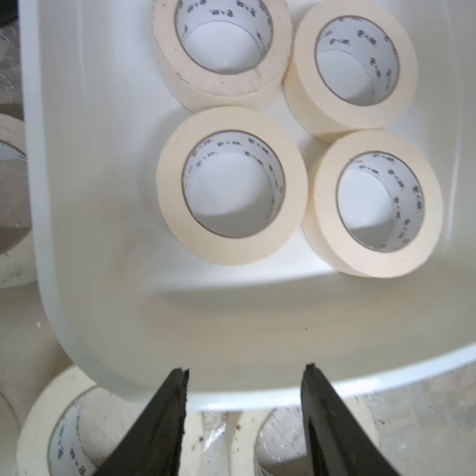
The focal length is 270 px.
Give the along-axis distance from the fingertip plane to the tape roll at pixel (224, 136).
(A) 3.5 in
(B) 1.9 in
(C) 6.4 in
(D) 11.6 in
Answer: (C)
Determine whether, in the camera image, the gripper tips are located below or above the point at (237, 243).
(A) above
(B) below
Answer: (B)
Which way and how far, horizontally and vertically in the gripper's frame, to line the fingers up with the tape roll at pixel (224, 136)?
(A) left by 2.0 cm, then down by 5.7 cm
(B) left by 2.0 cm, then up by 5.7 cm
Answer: (B)
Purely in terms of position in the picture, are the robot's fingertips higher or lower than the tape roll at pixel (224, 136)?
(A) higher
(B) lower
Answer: (B)
